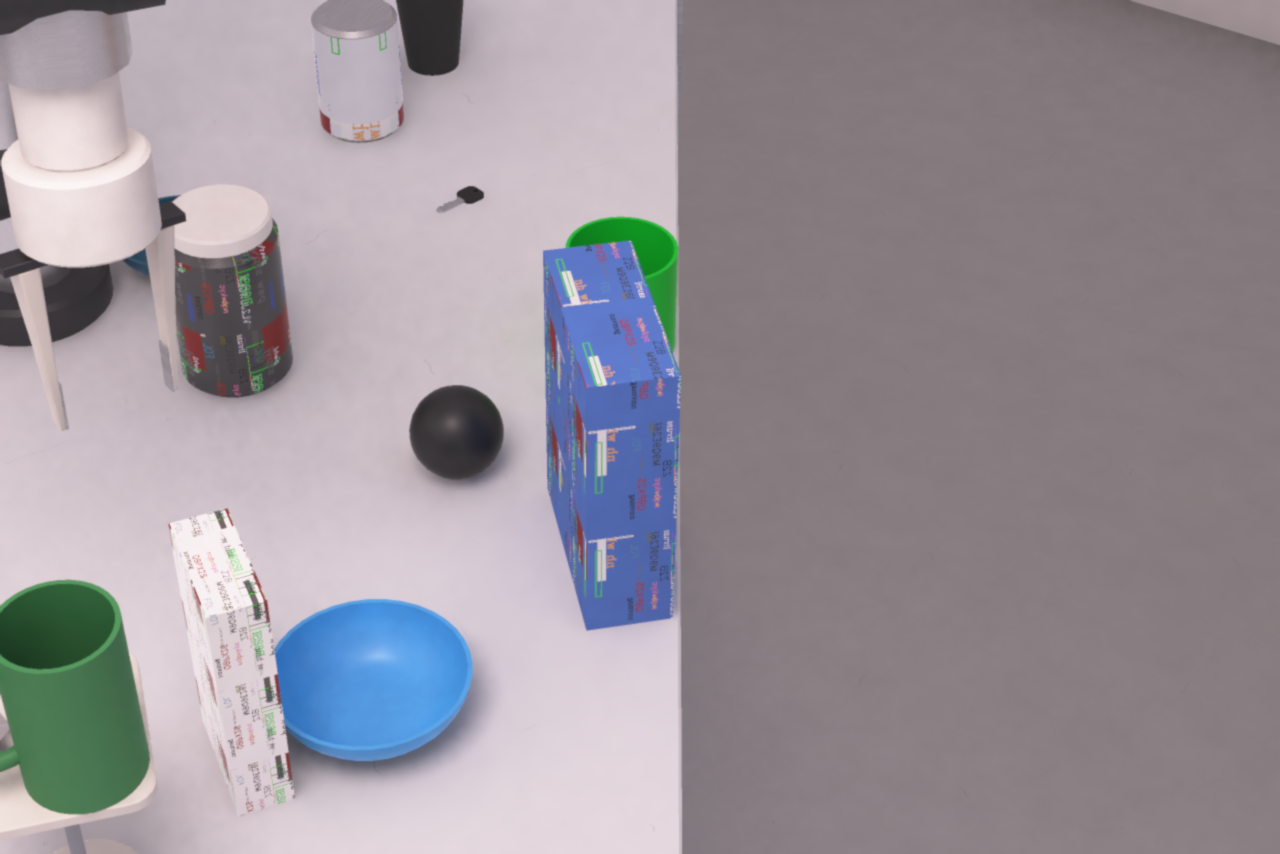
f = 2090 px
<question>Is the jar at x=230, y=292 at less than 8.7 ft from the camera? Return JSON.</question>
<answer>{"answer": true}</answer>
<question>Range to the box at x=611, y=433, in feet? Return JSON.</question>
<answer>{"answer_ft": 4.2}</answer>
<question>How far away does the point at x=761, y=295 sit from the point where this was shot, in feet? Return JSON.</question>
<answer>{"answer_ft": 9.9}</answer>
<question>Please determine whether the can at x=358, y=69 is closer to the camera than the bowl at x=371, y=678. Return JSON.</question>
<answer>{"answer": false}</answer>
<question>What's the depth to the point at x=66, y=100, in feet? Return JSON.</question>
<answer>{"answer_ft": 3.5}</answer>
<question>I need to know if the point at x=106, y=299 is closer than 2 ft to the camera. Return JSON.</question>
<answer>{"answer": false}</answer>
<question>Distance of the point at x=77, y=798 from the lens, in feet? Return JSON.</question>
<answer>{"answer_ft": 3.5}</answer>
